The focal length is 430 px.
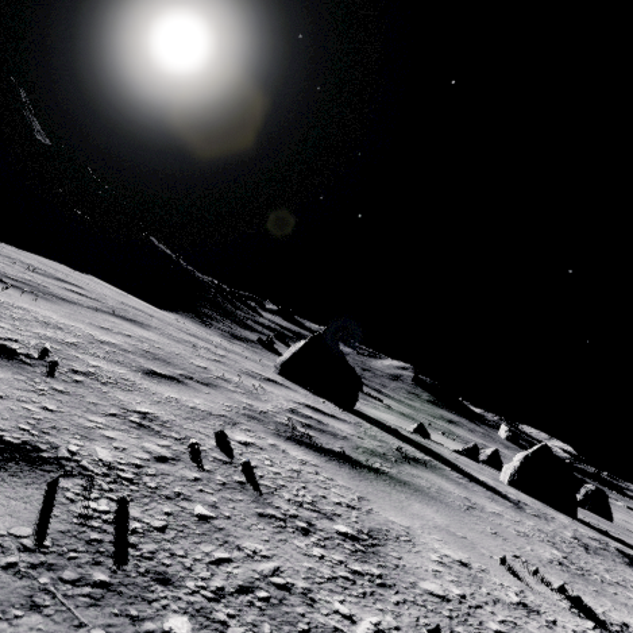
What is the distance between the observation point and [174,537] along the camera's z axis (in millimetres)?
1245

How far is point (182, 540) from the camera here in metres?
1.25

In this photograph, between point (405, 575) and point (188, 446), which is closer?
point (405, 575)

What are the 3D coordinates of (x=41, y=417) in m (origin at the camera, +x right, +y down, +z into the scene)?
(-1.01, 0.36, 1.61)

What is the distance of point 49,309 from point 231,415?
2.26m

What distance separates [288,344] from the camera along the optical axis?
181ft

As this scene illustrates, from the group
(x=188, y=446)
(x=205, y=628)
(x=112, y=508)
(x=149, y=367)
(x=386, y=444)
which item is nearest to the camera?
(x=205, y=628)

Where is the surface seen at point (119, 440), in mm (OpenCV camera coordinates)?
(-762, 472, 1708)

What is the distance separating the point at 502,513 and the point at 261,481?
2.77m

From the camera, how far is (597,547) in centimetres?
427

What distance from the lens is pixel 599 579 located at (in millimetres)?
2973

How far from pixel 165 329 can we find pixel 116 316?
0.87m

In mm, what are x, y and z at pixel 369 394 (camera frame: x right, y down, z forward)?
(4649, 6853, 39759)

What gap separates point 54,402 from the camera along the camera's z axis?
1.79 m

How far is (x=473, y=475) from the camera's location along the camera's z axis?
5.52 metres

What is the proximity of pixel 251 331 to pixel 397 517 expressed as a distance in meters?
49.5

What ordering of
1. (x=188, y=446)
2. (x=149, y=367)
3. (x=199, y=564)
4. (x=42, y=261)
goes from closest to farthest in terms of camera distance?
(x=199, y=564) < (x=188, y=446) < (x=149, y=367) < (x=42, y=261)

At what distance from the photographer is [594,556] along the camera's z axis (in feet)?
12.3

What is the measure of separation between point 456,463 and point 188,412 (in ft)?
16.6

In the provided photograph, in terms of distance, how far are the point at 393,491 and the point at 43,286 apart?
203 inches

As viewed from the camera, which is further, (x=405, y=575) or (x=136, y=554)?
(x=405, y=575)

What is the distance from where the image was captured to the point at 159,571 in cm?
108

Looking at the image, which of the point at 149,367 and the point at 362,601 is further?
the point at 149,367
